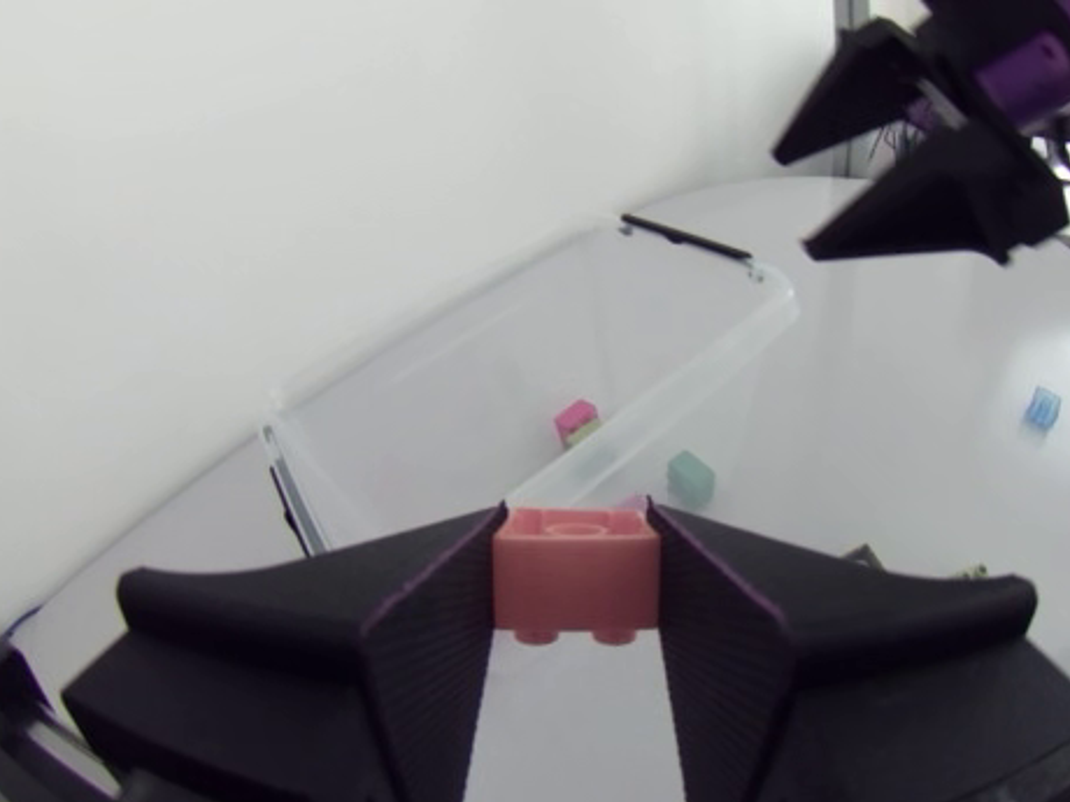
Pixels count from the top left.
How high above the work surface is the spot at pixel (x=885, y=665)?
11.2in

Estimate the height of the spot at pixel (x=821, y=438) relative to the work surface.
0.0in

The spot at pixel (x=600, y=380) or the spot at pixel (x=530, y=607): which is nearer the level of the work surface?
the spot at pixel (x=600, y=380)

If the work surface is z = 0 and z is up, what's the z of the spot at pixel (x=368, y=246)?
4.9in

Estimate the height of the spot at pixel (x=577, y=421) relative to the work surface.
1.3in

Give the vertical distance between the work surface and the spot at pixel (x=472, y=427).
2.8in

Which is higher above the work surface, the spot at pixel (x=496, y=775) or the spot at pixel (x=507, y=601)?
the spot at pixel (x=507, y=601)

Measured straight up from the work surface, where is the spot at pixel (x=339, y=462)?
4.4in

